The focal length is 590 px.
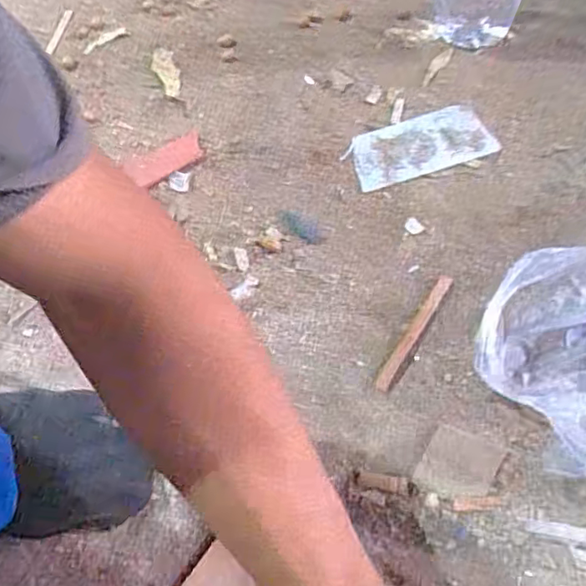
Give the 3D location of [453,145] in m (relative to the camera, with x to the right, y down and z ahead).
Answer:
(0.155, -0.142, 0.567)

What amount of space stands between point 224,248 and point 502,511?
29.1 centimetres

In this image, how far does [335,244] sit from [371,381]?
133 mm

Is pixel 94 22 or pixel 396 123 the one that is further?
pixel 94 22

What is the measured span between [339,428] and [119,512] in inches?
6.16

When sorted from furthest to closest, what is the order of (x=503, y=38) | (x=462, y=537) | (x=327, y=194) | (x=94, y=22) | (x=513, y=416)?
(x=94, y=22), (x=503, y=38), (x=327, y=194), (x=513, y=416), (x=462, y=537)

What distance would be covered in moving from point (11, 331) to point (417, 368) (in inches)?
12.70

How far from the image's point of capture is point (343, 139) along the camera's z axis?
57.8 cm

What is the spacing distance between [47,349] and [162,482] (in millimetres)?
149

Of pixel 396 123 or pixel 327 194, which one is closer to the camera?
pixel 327 194

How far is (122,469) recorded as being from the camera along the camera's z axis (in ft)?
1.285

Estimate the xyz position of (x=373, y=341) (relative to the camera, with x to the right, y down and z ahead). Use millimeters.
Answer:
(62, 38, 450)

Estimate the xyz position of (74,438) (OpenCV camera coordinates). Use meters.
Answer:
(-0.146, 0.097, 0.392)

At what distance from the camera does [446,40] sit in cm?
67.0

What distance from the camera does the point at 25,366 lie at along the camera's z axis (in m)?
0.454

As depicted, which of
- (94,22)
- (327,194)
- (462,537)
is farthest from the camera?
(94,22)

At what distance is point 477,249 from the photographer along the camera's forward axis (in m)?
0.497

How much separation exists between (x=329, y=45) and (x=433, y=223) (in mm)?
293

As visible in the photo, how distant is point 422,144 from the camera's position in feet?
1.875

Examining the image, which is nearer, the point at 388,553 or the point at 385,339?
the point at 388,553

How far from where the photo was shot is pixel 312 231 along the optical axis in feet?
1.689

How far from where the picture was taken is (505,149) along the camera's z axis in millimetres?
552

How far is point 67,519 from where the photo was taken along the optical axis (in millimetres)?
382
